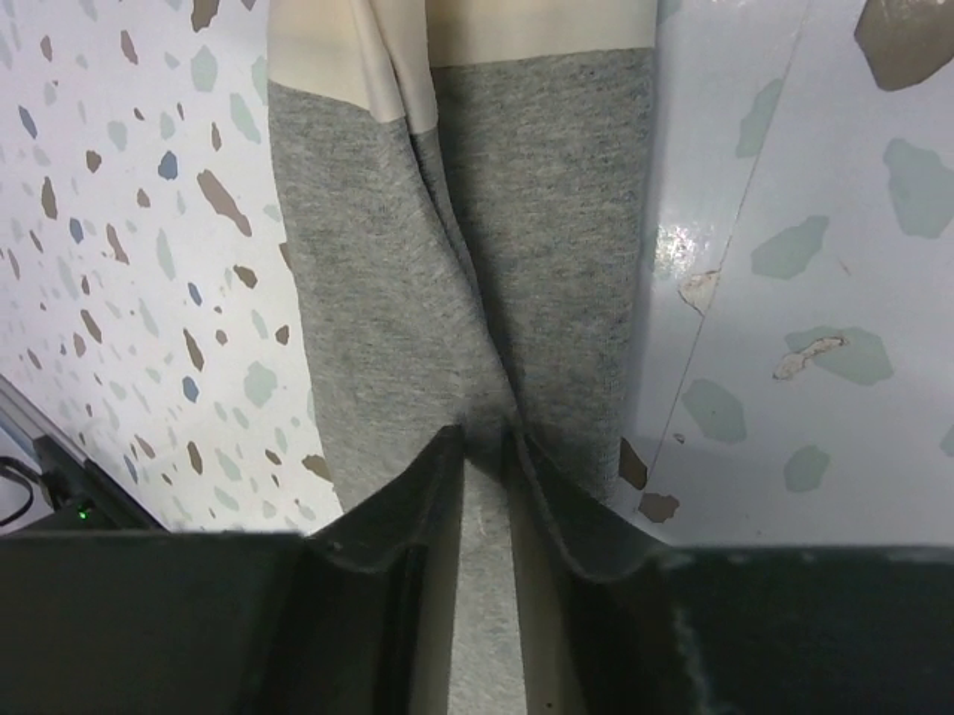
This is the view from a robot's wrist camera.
Moving straight along its axis, the tool tip reaches the level of the grey cloth at pixel (374, 268) after thirty millimetres.
In the left-right direction, the grey cloth at pixel (374, 268) is displaced from the claw by twenty-seven millimetres to the left.
